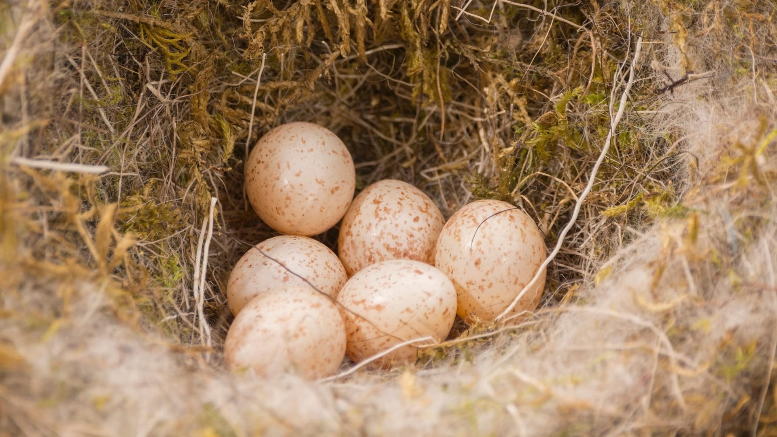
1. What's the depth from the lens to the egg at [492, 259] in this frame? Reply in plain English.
Approximately 8.8 cm.
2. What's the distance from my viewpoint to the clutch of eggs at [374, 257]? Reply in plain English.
Around 9.6 cm.
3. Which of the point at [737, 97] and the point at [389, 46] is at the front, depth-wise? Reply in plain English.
Closer: the point at [737, 97]
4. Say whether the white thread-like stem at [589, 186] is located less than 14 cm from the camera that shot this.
yes
